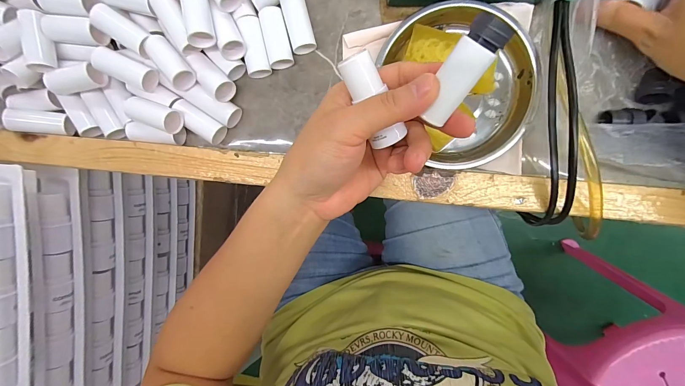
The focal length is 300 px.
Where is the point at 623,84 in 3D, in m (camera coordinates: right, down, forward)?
(0.235, -0.091, 0.254)

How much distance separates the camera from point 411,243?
0.402 metres

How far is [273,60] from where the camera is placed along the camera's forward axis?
26.6 centimetres

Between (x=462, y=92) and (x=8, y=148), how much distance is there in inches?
15.42

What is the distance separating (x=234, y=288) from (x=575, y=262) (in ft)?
3.265

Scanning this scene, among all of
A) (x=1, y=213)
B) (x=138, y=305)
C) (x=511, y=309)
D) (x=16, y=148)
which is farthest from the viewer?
(x=138, y=305)

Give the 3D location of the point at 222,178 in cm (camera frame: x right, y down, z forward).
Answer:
(-10.7, -1.3, 26.9)

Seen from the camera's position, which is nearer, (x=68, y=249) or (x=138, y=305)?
(x=68, y=249)

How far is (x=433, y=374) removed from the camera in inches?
8.79

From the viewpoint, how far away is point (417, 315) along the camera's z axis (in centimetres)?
31.2

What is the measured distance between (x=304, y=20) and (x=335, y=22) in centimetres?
2.9

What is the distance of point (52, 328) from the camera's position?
29.3 centimetres

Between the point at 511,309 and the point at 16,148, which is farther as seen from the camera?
the point at 511,309

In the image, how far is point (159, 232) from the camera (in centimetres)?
42.9

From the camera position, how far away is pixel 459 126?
18.1 centimetres

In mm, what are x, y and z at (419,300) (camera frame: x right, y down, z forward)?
(83, 116, 326)

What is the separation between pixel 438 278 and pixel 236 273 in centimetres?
24.1

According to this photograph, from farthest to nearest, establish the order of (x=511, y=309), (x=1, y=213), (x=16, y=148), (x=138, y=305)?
(x=138, y=305) > (x=511, y=309) > (x=16, y=148) > (x=1, y=213)

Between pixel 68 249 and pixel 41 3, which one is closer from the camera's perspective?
pixel 41 3

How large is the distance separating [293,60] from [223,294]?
203 millimetres

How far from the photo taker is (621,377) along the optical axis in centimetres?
50.1

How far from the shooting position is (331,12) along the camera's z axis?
0.887 feet

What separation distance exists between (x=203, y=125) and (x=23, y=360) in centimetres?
25.7
